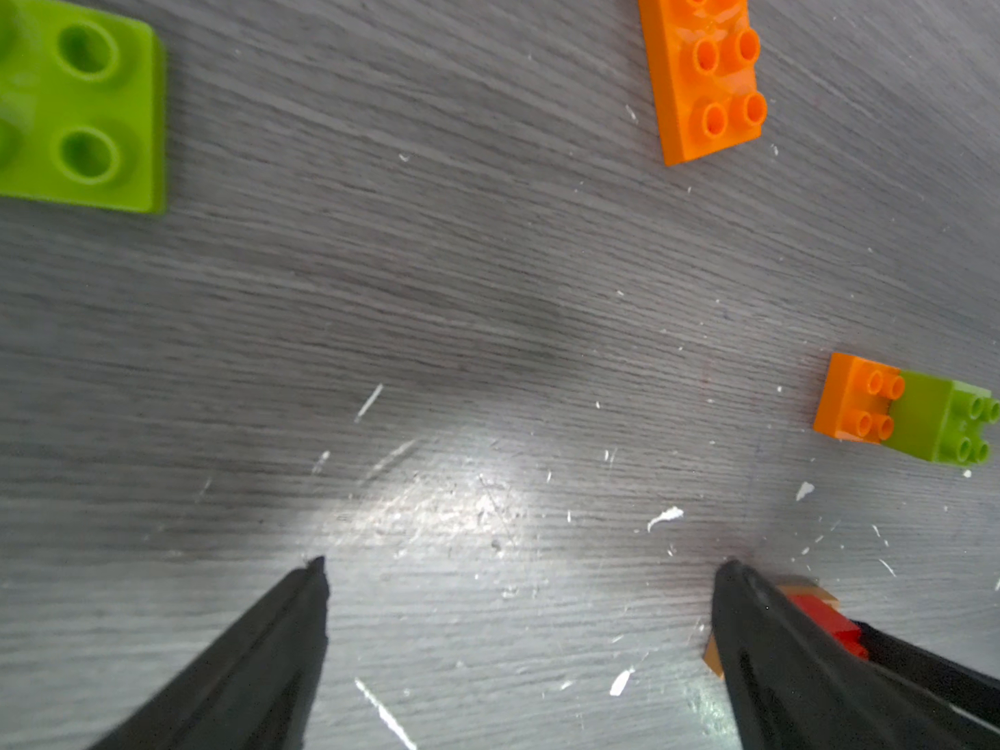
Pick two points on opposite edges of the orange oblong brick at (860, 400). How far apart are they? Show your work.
Physical size ≈ 3.1 cm
Edge pixels: (850, 439), (871, 360)
Size in pixels = sqrt((871 - 850)^2 + (439 - 360)^2) = 82 px
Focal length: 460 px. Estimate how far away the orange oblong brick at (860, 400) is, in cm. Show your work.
Distance = focal length * physical size / size in pixels = 460 * 3.1 / 82 = 17.4 cm
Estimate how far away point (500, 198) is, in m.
0.122
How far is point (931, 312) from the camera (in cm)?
21.6
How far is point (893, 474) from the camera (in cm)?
22.3
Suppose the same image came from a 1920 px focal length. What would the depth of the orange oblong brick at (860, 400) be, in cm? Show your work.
Distance = focal length * physical size / size in pixels = 1920 * 3.1 / 82 = 72.6 cm
